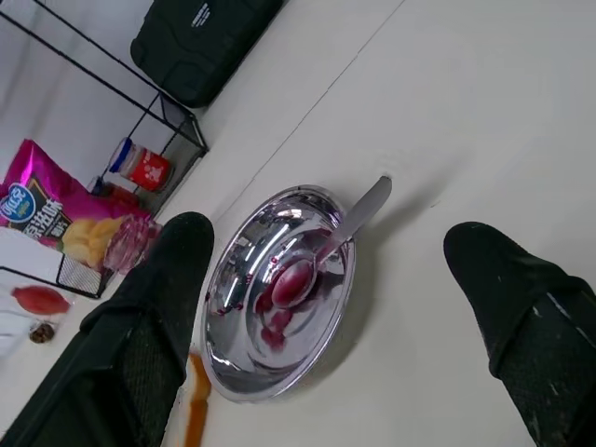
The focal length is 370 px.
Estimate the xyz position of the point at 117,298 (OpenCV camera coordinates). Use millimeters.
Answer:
(-32, 14, 67)

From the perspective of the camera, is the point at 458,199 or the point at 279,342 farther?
the point at 279,342

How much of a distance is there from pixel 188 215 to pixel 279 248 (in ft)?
0.606

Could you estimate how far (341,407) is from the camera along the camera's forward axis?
18.3 cm

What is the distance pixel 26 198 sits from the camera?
476 mm

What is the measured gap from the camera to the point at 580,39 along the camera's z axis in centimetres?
18.6

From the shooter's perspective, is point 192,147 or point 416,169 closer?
point 416,169

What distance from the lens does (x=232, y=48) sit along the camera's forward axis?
55.4cm

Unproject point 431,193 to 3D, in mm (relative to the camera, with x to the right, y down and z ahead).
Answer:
(78, -17, 204)

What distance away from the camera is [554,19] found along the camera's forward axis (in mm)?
204

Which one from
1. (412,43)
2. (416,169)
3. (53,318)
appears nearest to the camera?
(416,169)

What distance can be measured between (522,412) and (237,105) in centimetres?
48.8

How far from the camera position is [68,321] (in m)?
0.644

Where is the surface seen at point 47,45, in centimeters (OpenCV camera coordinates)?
(-26.9, -19.7, 39.8)

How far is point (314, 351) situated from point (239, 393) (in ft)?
0.180

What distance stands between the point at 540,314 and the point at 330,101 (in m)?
0.300

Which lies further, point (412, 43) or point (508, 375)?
point (412, 43)

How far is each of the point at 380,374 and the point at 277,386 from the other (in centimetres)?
5.4

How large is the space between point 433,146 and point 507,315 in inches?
6.51

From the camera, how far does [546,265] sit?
7.1cm

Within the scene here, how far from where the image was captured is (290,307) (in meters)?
0.242

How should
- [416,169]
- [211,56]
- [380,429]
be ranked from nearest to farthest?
1. [380,429]
2. [416,169]
3. [211,56]

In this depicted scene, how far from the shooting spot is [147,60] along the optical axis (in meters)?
0.552
